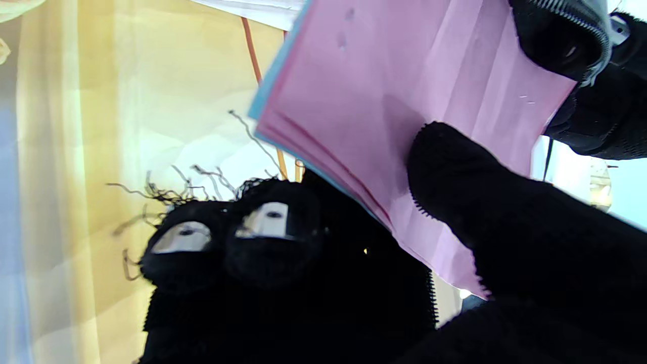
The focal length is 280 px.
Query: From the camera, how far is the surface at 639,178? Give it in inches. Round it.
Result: 98 in
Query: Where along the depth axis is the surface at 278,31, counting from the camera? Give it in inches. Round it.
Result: 22 in
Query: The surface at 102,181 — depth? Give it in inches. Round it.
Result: 14 in
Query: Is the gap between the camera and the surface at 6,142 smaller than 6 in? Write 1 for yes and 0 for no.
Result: 0
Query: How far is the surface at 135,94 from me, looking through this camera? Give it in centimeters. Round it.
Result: 39 cm
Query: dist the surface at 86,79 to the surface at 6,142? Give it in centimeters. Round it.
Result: 11 cm
